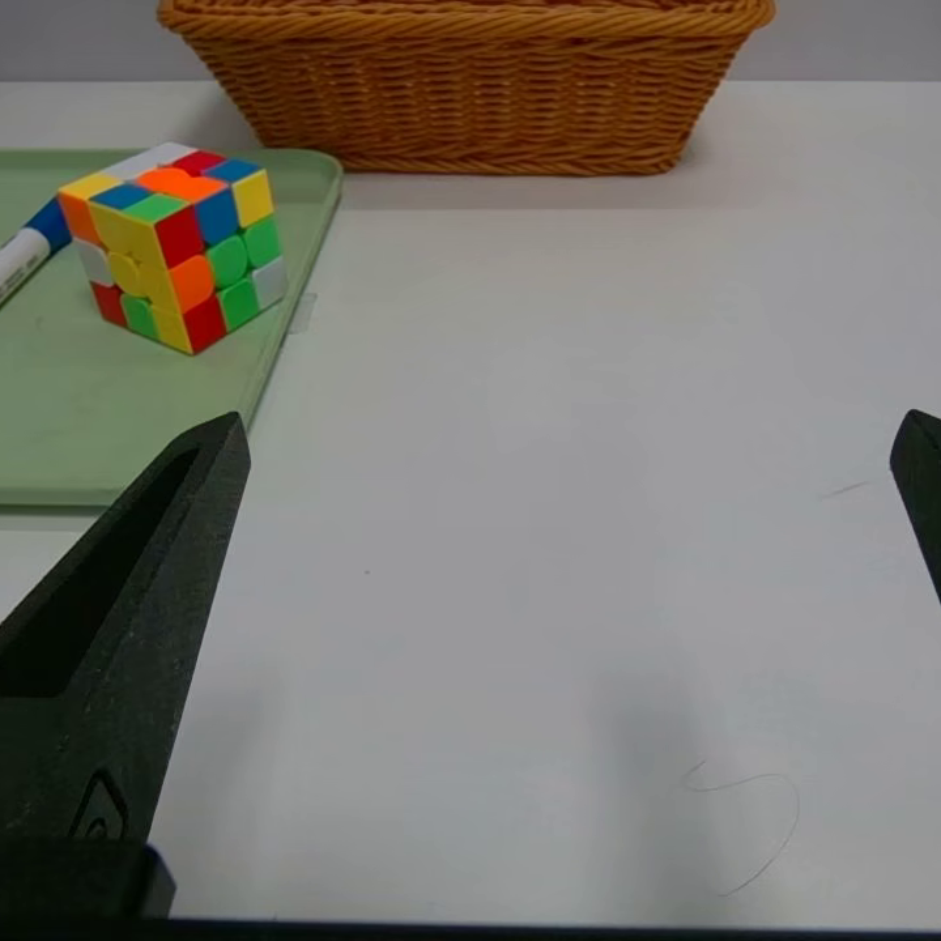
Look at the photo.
The physical width of the multicoloured cube comes out to 7.5 cm.
